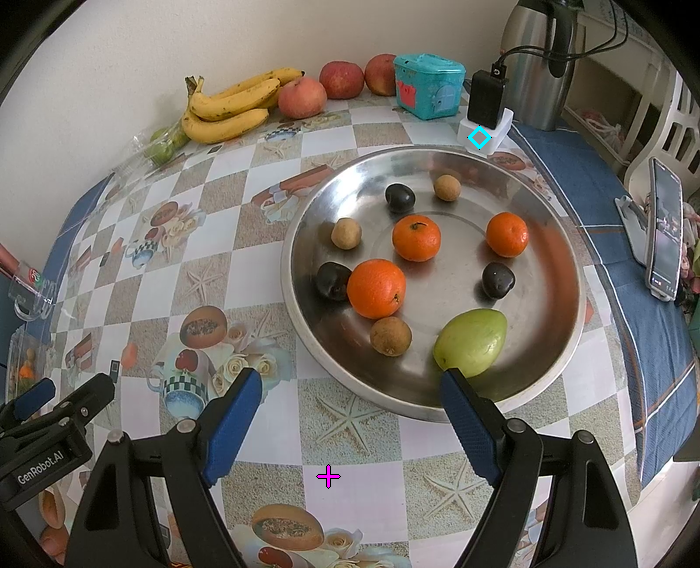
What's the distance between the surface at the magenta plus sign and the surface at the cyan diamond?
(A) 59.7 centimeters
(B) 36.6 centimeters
B

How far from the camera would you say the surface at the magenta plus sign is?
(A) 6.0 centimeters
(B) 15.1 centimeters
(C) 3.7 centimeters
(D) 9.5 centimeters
B

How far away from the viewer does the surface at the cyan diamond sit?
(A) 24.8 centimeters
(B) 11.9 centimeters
A

